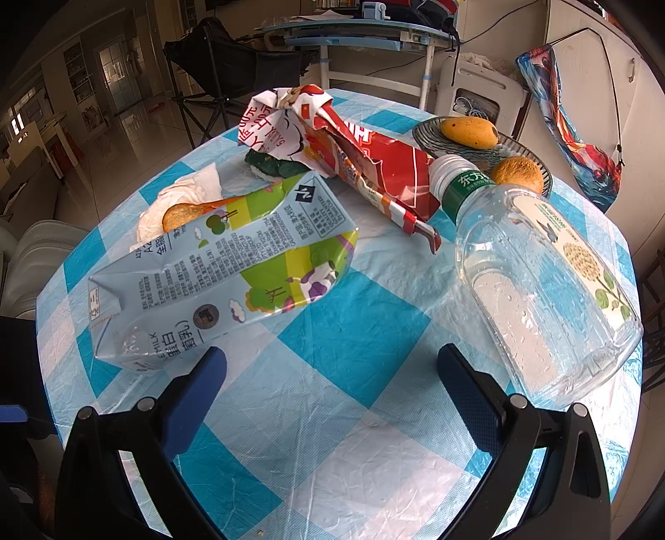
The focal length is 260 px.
> Is point (x=476, y=265) nearer than 3 in to the camera or not?
No.
> Is point (x=297, y=436) nearer than 8 in to the camera or not?
Yes.
> Is point (x=293, y=266) nearer than 3 in to the camera or not?
No.
> Is point (x=378, y=93) nearer than 100 in to the camera or not?
Yes.
> Is point (x=473, y=261) nearer than 10 in to the camera or not?
Yes.
> Is point (x=242, y=186) nearer than 3 in to the camera or not?
No.
